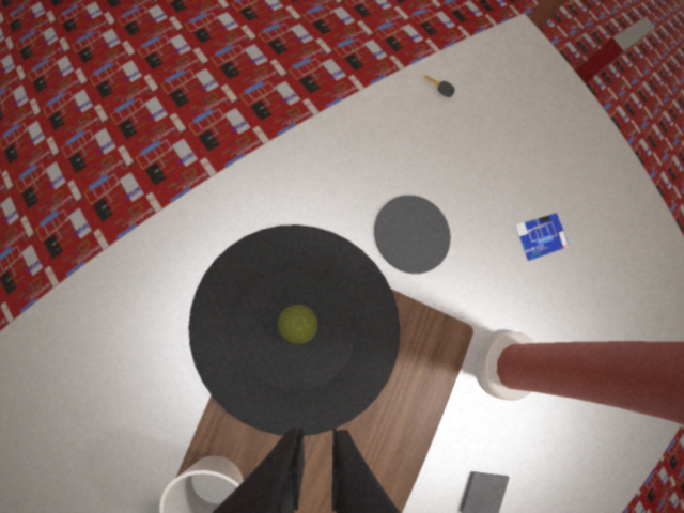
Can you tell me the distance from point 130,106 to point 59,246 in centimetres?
57.9

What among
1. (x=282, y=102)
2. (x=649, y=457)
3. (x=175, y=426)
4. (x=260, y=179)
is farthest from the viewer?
(x=282, y=102)

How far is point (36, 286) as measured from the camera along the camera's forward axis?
1.229 m

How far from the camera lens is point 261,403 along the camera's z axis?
45.0 cm

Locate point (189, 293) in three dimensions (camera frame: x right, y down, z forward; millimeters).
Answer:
(-173, 42, 470)

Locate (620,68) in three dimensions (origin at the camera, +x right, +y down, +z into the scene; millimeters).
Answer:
(1665, -1121, 2053)

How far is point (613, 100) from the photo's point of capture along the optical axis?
1962 mm

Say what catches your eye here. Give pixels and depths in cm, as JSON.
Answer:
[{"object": "tile", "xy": [484, 493], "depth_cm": 47.9}, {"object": "key", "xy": [441, 86], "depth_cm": 59.6}, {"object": "cup", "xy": [201, 486], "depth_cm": 42.2}, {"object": "coaster", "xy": [412, 234], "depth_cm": 53.5}, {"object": "card", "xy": [542, 236], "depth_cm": 58.0}, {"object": "ball", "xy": [297, 324], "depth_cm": 44.1}]

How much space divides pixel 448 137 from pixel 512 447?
434 millimetres

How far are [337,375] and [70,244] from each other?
123.9cm

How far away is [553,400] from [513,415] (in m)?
0.070

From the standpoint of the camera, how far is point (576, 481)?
51.5 cm

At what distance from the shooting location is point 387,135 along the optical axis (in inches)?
22.15

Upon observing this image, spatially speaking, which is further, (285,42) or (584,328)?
(285,42)

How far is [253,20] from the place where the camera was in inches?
63.16

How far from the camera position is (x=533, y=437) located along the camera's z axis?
515 millimetres

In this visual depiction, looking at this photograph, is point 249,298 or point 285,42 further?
point 285,42

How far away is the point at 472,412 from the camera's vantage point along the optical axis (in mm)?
507
